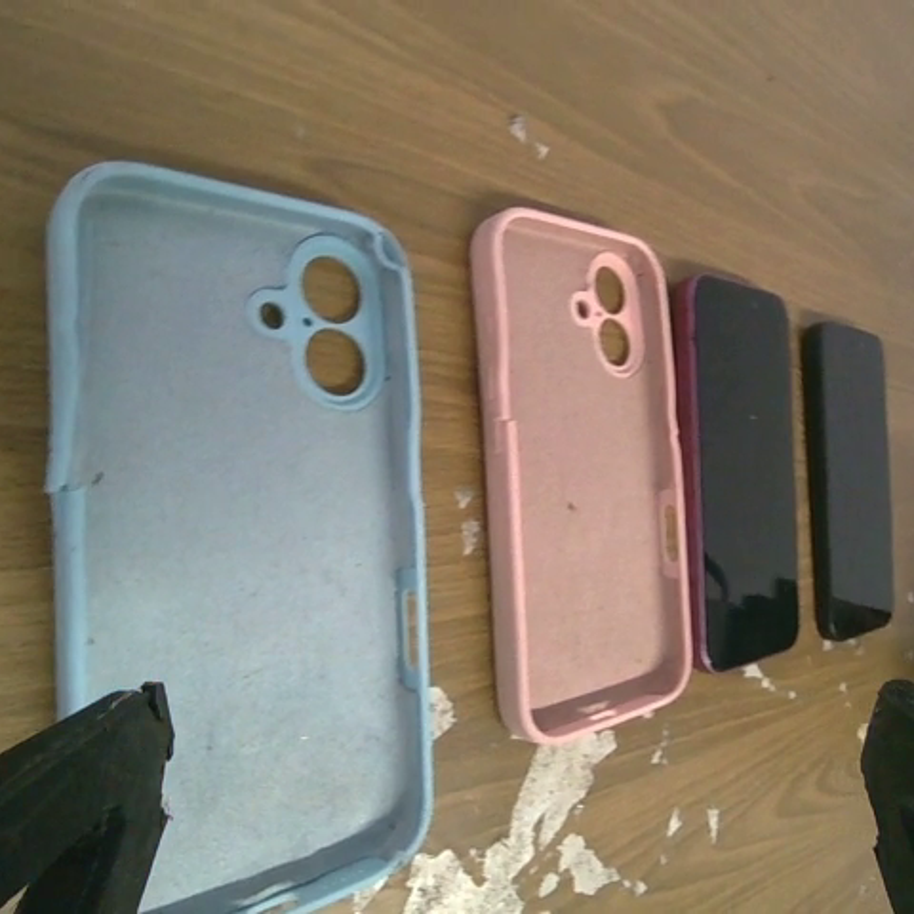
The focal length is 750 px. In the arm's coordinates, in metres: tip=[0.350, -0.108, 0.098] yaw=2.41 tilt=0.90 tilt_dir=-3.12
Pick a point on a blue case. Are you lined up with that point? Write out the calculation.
Blue case: pixel (240, 524)
Spot straight below the gripper: (245, 667)
Error right in the picture ≈ -0.003 m
Error up in the picture ≈ 0.030 m
Picture right, in the arm's axes = (cos(yaw), sin(yaw)) = (cos(2.41), sin(2.41)) = (-0.744, 0.668)
Picture up, in the arm's axes = (-sin(yaw), cos(yaw)) = (-0.668, -0.744)
Move = error right × picture right + error up × picture up = -0.003 × (-0.744, 0.668) + 0.030 × (-0.668, -0.744) = (-0.018, -0.024) m
Target = tip + move = (0.350, -0.108) + (-0.018, -0.024) = (0.332, -0.132) m
Length of the move = √((-0.018)² + (-0.024)²) = 0.030 m
Lined up (within 0.02 m)? 0.030 ≥ 0.02, so no
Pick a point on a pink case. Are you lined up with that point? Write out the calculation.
Pink case: pixel (589, 562)
Spot straight below the gripper: (245, 667)
Error right in the picture ≈ 0.107 m
Error up in the picture ≈ 0.020 m
Picture right, in the arm's axes = (cos(yaw), sin(yaw)) = (cos(2.41), sin(2.41)) = (-0.744, 0.668)
Picture up, in the arm's axes = (-sin(yaw), cos(yaw)) = (-0.668, -0.744)
Move = error right × picture right + error up × picture up = 0.107 × (-0.744, 0.668) + 0.020 × (-0.668, -0.744) = (-0.093, 0.057) m
Target = tip + move = (0.350, -0.108) + (-0.093, 0.057) = (0.257, -0.051) m
Length of the move = √((-0.093)² + 0.057²) = 0.109 m
Lined up (within 0.02 m)? 0.109 ≥ 0.02, so no
